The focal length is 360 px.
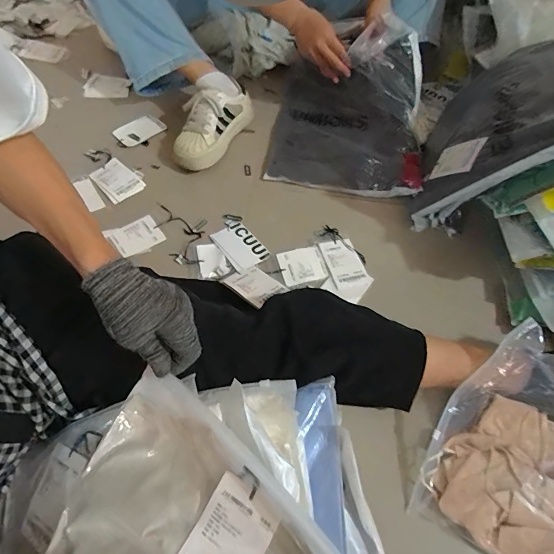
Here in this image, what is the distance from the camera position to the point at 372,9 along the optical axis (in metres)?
0.832

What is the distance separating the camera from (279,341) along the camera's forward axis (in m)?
0.472

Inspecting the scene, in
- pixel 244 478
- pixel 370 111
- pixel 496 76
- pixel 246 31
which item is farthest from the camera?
pixel 246 31

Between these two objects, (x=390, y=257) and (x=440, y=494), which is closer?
(x=440, y=494)

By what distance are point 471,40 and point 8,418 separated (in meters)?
1.192

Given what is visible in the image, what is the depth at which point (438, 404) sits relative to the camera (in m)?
0.515

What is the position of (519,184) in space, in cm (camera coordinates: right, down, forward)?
(37.3, -14.1, 55.4)

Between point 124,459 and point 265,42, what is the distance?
978 millimetres

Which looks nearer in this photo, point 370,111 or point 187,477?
point 187,477

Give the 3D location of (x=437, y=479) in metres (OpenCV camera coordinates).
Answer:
(0.216, 0.272, 0.486)

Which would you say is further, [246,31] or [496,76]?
[246,31]

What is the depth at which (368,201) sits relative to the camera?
746 millimetres

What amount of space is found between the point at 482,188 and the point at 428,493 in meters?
0.471

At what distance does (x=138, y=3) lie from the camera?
75.6cm

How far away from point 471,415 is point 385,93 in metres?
0.655

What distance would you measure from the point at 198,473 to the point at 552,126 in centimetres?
63.0

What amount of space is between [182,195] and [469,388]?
60.2cm

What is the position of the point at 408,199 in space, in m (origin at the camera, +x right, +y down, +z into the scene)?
(0.285, -0.168, 0.785)

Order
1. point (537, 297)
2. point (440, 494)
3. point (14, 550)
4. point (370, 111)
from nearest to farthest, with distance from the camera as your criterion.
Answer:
1. point (14, 550)
2. point (440, 494)
3. point (537, 297)
4. point (370, 111)

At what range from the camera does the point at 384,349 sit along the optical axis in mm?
469

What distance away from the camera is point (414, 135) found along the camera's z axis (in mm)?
788

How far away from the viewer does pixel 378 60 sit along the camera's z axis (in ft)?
2.566

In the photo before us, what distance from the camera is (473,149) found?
0.608 m
